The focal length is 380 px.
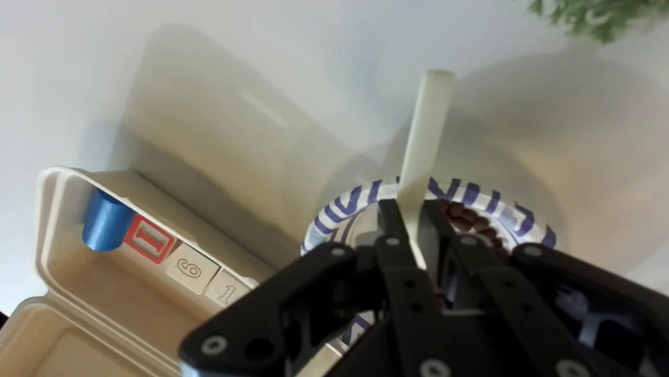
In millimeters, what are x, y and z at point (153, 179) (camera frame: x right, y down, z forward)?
(-135, -7, 282)

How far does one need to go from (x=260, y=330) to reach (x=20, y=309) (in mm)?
347

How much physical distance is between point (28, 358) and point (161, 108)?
0.286 meters

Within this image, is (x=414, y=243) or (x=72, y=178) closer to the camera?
(x=414, y=243)

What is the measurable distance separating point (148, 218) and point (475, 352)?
21.0 cm

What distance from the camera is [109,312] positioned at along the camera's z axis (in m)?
0.324

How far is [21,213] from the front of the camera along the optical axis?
0.352 m

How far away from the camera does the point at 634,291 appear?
0.102m

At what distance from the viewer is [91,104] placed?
0.264 metres

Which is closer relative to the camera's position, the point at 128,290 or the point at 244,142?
the point at 244,142

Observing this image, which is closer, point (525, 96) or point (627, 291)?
point (627, 291)

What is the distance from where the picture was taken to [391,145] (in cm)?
22.0

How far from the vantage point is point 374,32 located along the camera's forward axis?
193mm

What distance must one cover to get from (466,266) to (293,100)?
0.146 metres

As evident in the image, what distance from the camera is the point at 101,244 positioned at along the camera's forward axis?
290 mm

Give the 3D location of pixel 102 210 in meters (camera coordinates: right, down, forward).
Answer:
(-0.165, 0.015, 0.270)

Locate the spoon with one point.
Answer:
(427, 123)

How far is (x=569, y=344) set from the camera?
7.4 cm
